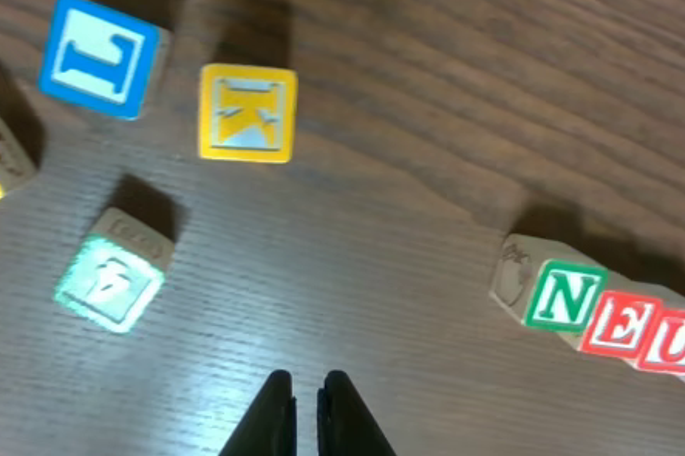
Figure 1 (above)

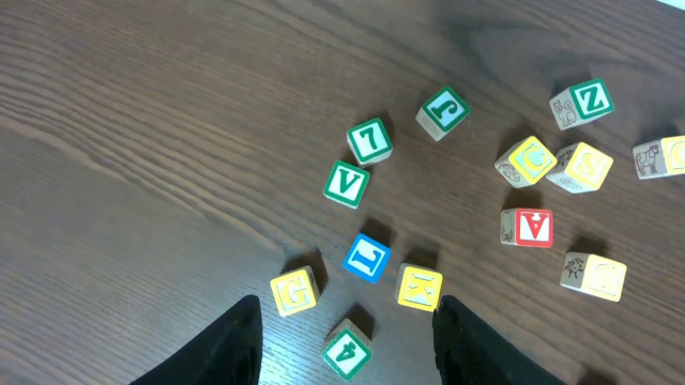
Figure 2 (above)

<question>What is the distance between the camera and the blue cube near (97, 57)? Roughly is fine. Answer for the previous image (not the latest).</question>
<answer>about 6 inches</answer>
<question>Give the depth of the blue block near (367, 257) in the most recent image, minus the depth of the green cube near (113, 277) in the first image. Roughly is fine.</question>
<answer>4 inches</answer>
